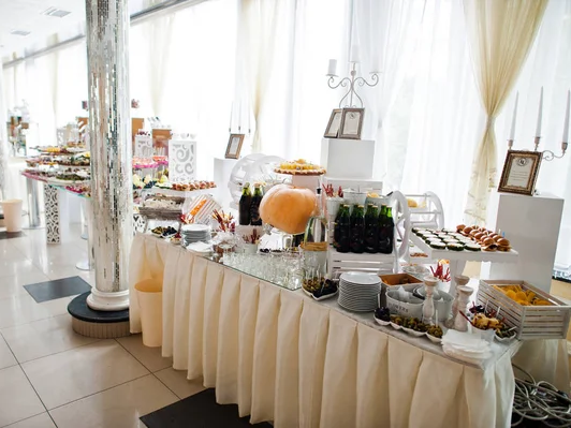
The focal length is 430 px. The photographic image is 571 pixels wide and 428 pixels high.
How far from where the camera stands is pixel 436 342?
1490 mm

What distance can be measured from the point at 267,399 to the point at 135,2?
566 cm

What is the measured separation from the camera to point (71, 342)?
2.97m

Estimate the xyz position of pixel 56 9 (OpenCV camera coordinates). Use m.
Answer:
(-2.78, -2.48, 5.09)

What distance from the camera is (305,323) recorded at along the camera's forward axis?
1816mm

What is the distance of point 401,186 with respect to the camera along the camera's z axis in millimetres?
3752

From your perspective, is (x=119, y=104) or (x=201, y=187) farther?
(x=201, y=187)

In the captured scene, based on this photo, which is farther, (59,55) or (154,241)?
(59,55)

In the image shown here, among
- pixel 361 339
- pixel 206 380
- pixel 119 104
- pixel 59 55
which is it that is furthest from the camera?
pixel 59 55

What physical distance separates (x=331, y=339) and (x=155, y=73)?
6.03 meters

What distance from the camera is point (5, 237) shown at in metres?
5.67

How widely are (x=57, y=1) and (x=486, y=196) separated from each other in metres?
4.91

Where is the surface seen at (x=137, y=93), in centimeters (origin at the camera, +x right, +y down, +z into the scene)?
(-259, -210, 739)

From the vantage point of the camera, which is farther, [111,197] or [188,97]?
[188,97]

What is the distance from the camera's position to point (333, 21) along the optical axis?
4240mm

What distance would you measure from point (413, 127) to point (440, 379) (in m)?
2.62

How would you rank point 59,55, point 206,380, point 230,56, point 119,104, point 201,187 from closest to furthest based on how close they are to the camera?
point 206,380
point 119,104
point 201,187
point 230,56
point 59,55

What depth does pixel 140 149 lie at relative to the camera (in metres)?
5.29

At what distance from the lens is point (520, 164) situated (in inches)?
83.8

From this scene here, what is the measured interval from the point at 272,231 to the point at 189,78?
4.49m

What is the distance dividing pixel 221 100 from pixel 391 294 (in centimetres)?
463

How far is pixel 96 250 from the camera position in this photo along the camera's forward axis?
308 centimetres

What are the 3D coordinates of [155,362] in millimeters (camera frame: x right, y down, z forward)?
(-848, 963, 2745)
